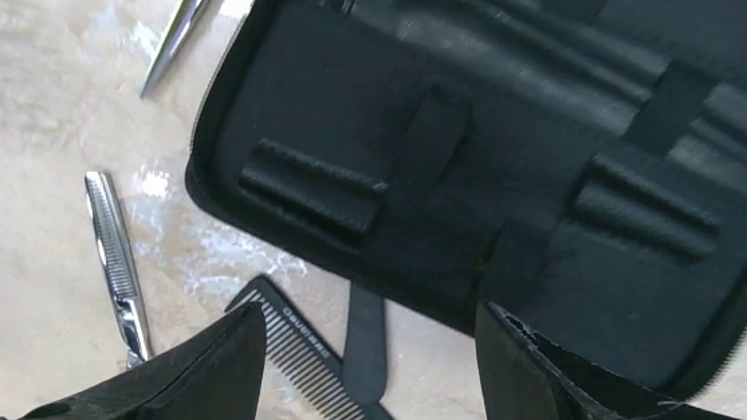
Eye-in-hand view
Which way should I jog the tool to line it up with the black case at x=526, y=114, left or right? Right
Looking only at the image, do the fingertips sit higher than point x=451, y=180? No
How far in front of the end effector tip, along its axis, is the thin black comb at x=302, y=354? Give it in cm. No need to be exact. 4 cm
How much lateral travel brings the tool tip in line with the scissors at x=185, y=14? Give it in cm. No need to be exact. 8 cm left
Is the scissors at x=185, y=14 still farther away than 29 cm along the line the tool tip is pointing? No
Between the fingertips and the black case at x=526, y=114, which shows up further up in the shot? The black case at x=526, y=114
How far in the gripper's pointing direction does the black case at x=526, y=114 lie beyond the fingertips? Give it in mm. 82 mm
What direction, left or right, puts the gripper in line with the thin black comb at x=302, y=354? Left
